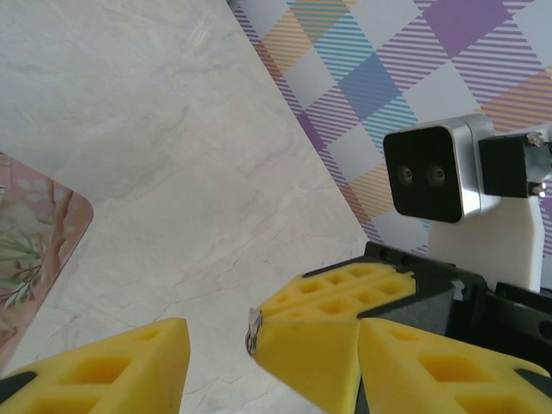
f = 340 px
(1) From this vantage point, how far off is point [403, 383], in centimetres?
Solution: roughly 6.4 centimetres
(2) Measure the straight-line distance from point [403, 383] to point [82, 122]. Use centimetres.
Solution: roughly 37.8 centimetres
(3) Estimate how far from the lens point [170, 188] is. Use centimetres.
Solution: roughly 38.5 centimetres
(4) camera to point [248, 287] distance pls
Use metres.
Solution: roughly 0.400 metres
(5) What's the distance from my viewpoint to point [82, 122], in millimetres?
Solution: roughly 347 millimetres
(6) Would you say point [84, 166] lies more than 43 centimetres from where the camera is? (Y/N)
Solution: N
